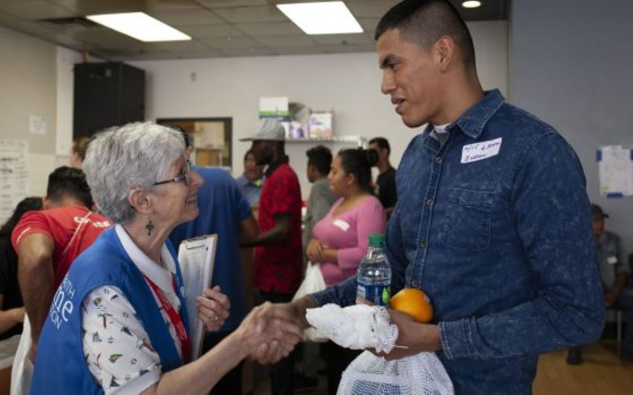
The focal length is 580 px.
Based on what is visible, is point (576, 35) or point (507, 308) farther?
point (576, 35)

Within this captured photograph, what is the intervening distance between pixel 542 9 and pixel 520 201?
4.94m

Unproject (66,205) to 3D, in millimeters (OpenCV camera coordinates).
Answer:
(-1112, 37, 2600)

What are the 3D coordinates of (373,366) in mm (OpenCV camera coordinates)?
(139, 409, 1413)

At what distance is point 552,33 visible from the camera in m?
5.46

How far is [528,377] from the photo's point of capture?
132 centimetres

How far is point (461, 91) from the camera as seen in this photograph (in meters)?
1.38

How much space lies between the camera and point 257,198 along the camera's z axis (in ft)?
21.2

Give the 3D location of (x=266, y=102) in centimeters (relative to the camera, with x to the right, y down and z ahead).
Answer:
(-67, -128, 785)

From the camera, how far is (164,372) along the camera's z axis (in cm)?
140

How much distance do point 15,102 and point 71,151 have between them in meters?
4.23

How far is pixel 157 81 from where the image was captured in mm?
8625

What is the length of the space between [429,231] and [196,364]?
62 cm

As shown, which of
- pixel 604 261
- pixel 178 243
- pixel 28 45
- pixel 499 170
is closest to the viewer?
pixel 499 170

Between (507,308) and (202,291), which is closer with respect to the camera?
(507,308)

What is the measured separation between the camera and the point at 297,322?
5.05 ft

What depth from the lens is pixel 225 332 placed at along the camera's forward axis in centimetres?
290

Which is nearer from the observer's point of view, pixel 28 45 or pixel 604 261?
pixel 604 261

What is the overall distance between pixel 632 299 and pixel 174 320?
4.67m

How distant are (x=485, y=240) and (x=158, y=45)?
715 cm

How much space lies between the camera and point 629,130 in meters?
5.43

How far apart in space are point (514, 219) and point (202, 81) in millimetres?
7736

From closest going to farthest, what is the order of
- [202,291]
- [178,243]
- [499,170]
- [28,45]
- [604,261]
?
[499,170] < [202,291] < [178,243] < [604,261] < [28,45]
